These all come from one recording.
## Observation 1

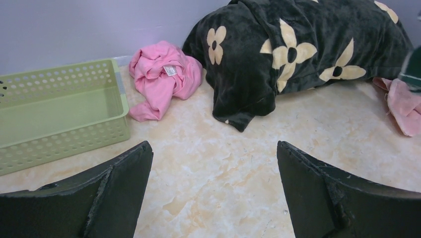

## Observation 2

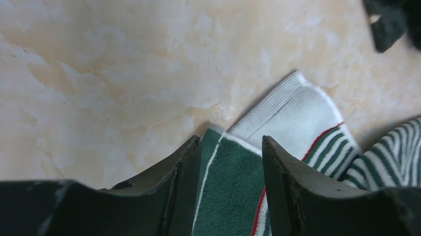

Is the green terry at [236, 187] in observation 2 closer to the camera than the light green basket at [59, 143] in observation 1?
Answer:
Yep.
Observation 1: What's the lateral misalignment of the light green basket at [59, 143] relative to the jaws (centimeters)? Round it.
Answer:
Left by 28 centimeters.
